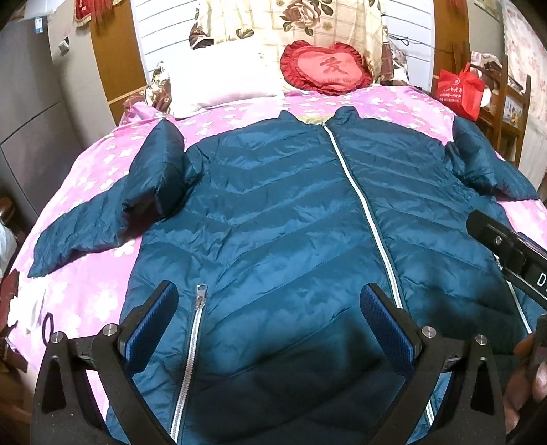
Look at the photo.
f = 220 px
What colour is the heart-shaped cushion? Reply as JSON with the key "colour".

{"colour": "red"}

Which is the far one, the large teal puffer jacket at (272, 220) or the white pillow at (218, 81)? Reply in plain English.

My answer is the white pillow.

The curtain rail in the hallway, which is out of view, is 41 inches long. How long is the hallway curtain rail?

41 inches long

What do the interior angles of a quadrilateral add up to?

The interior angles of a quadrilateral add up to 360 degrees.

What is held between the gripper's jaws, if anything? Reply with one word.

Nothing

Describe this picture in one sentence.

A puffer jacket is spread out on a bed in a room, with cushions behind it and black gripper jaws in the foreground.

